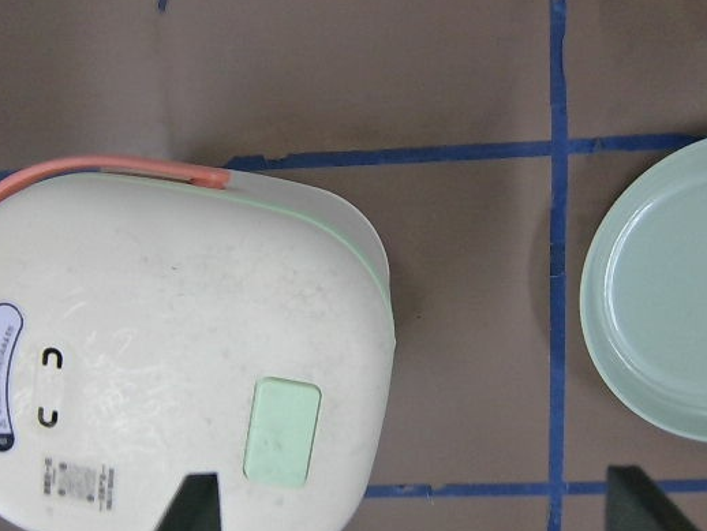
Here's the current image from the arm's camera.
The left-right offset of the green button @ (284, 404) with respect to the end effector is 4.3 centimeters to the left.
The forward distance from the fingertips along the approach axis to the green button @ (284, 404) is 8.9 centimeters.
